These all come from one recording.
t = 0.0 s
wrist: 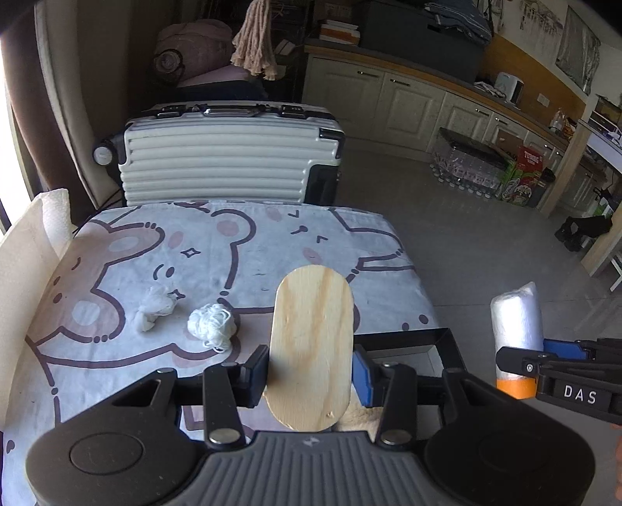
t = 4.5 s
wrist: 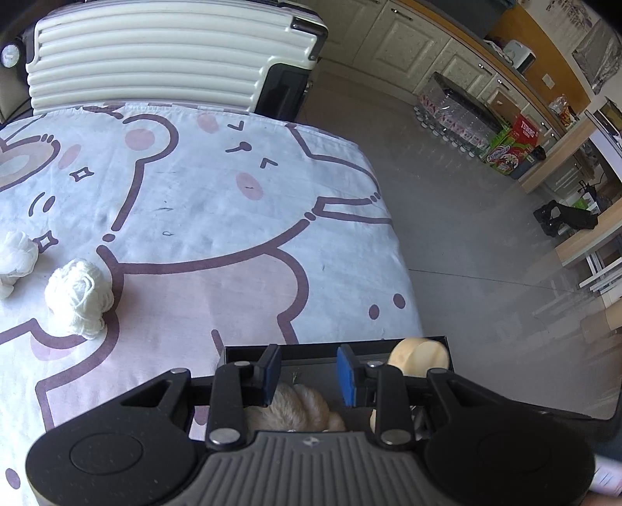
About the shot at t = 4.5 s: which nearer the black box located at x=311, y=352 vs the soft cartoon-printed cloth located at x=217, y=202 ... The black box
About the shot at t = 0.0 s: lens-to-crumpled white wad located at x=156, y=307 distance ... 14.2 inches
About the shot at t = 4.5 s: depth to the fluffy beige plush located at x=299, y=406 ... 7.7 inches
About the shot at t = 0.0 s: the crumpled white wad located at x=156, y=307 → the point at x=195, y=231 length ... 8.4 inches
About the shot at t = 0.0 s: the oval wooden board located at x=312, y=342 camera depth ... 5.6 inches
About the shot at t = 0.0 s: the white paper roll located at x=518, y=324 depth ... 6.7 inches
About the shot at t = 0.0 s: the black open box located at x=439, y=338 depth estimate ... 15.4 inches
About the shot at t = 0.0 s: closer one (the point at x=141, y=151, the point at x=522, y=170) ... The point at x=141, y=151
